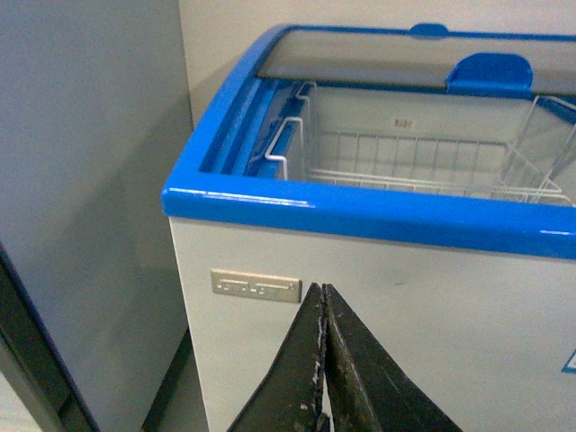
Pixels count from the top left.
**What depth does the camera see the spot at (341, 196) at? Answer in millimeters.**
239 mm

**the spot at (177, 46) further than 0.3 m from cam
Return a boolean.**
true

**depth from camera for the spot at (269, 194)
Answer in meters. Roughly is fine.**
0.24 m

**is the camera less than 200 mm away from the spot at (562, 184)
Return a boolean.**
false

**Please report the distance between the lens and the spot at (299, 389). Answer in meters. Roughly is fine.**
0.06 m

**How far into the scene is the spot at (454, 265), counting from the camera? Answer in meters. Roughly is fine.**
0.24 m

